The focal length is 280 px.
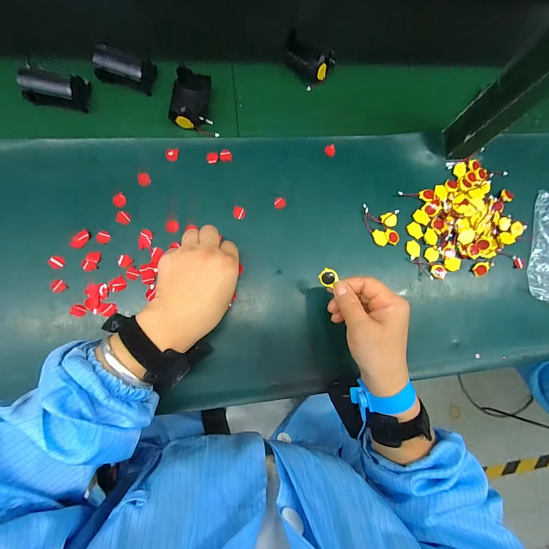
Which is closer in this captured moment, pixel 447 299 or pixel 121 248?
pixel 121 248

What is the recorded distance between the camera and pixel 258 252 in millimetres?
385

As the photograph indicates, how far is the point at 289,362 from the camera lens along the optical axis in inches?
14.44

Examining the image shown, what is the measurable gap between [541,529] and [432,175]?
163.2 cm

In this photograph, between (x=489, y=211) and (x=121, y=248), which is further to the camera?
(x=489, y=211)

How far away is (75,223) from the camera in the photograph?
358 millimetres

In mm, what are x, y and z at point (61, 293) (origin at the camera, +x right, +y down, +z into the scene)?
(-261, 23, 348)

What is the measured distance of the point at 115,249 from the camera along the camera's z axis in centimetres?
36.1

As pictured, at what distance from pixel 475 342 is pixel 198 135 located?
0.489m

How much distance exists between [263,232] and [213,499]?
29.0 cm

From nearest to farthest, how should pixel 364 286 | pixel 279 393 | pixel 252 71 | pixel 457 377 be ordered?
pixel 364 286 < pixel 279 393 < pixel 252 71 < pixel 457 377

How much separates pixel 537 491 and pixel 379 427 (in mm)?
1517

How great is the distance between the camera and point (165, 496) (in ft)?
0.714

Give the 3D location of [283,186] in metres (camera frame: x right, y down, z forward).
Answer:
(0.013, -0.123, 0.398)

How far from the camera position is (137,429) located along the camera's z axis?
9.69 inches

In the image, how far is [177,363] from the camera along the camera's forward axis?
0.269 meters

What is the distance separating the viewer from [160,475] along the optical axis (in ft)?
0.768

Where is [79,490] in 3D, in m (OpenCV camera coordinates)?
(-0.163, 0.180, 0.237)

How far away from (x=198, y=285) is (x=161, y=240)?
0.435 feet

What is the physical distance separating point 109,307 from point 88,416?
0.500ft

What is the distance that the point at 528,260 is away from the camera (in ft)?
1.426

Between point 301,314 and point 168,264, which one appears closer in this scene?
point 168,264

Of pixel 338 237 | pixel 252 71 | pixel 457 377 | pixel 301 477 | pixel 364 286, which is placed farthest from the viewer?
pixel 457 377
